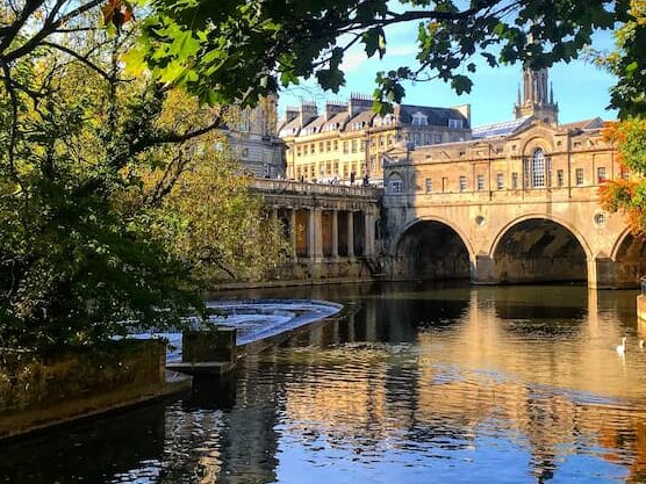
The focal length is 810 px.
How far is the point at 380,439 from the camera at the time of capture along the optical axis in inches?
565

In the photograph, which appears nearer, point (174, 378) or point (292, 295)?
point (174, 378)

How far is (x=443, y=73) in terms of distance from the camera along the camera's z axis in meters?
8.56

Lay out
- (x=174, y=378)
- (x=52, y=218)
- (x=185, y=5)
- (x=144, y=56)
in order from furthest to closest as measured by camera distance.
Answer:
(x=174, y=378), (x=52, y=218), (x=144, y=56), (x=185, y=5)

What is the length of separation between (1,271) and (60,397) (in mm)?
2567

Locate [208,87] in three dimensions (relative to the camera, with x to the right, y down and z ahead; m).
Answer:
(-0.91, -1.23, 6.44)

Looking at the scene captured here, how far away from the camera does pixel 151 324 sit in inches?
639

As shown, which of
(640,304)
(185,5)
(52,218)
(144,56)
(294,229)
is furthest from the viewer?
(294,229)

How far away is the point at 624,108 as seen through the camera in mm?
8497

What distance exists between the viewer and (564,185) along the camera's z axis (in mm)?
66407

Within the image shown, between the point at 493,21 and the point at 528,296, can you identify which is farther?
the point at 528,296

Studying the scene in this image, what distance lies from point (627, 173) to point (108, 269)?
53.7 metres

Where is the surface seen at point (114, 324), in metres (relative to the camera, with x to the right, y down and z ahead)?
(-4.05, 1.60, 15.76)

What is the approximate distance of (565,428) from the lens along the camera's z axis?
15.2m

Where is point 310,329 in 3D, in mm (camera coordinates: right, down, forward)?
(-503, 3549, 33273)

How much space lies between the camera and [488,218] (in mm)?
71329

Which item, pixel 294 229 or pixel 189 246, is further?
pixel 294 229

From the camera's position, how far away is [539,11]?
817cm

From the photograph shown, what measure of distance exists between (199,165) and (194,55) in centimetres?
2242

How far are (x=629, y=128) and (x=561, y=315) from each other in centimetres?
1258

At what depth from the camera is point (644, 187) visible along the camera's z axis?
101 feet

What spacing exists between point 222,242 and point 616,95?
18.6 meters

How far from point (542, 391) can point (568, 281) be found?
59.5 metres
